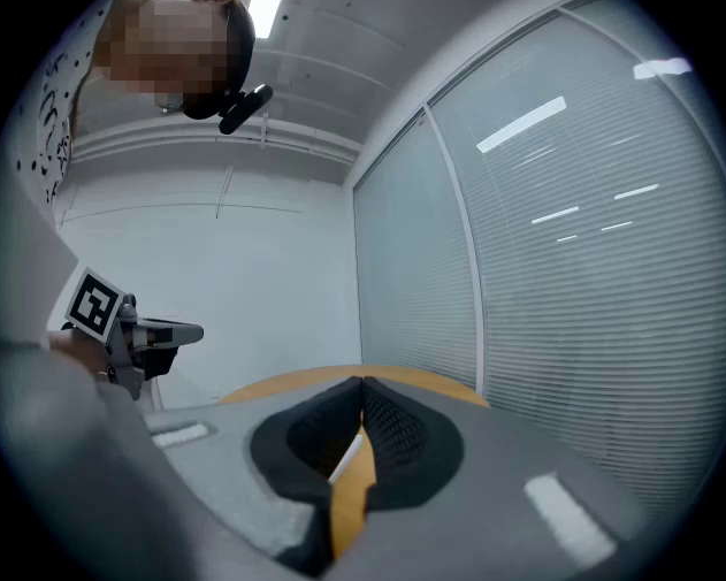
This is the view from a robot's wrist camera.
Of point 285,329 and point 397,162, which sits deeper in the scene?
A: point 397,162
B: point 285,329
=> B
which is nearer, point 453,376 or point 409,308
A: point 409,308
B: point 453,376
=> B
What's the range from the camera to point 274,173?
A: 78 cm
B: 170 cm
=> B
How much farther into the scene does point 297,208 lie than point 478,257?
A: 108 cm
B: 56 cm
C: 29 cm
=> A
